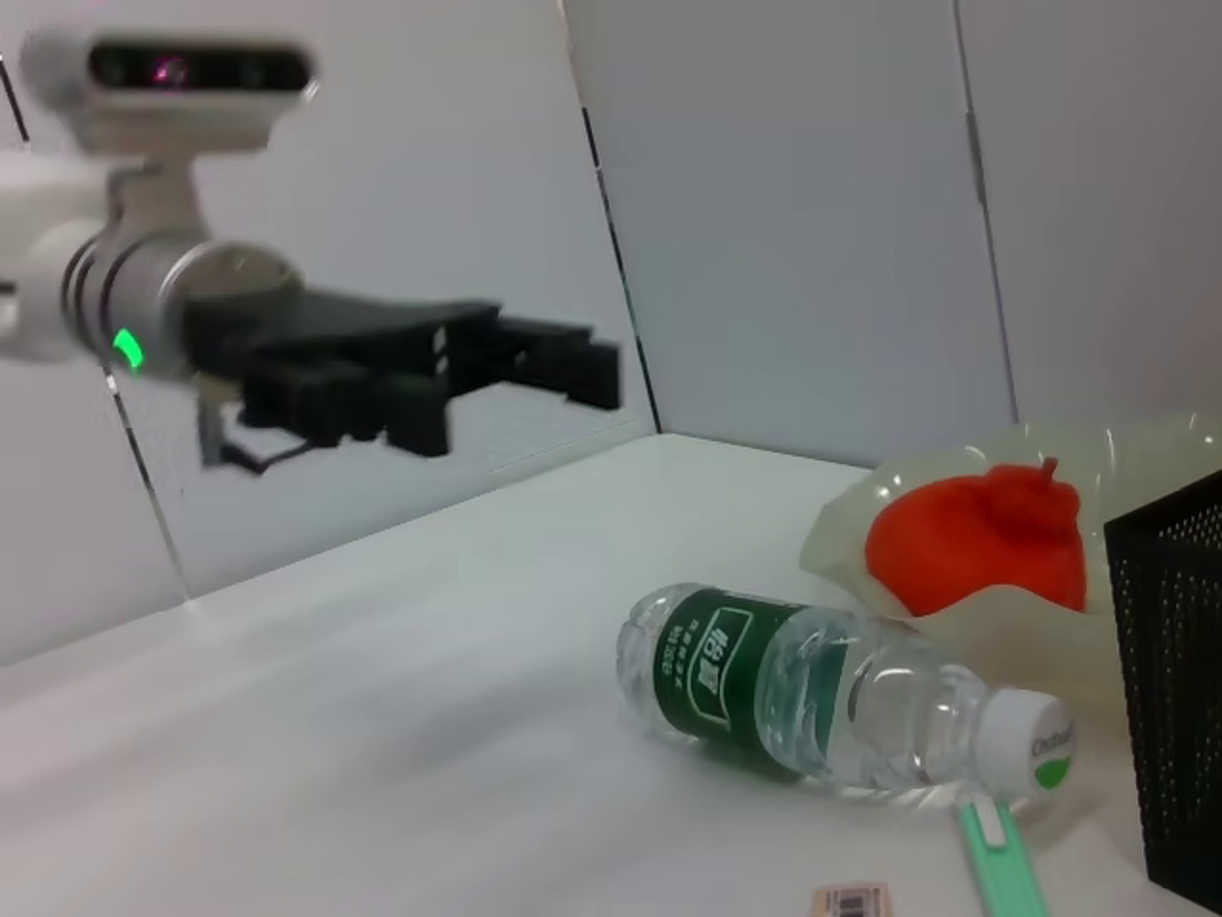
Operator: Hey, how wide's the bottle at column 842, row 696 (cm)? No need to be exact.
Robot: 6 cm
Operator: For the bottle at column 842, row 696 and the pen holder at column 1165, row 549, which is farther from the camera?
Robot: The bottle
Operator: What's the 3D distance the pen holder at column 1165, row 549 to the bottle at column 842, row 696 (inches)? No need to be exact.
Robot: 5 in
